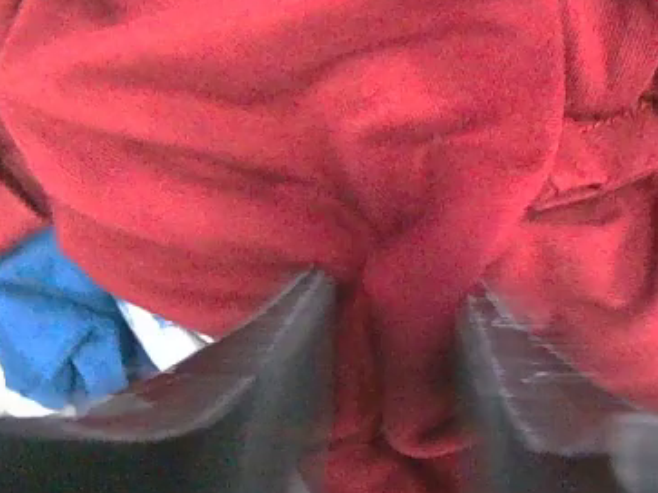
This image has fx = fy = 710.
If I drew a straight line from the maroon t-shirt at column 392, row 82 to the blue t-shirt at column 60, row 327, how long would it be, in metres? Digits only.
0.088
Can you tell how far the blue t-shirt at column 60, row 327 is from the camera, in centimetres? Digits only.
15.9
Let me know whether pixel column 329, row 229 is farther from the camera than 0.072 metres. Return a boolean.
True
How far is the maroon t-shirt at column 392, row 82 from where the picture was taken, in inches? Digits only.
5.1
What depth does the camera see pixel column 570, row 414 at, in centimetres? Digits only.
7.3
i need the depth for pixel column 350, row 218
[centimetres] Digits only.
13.9
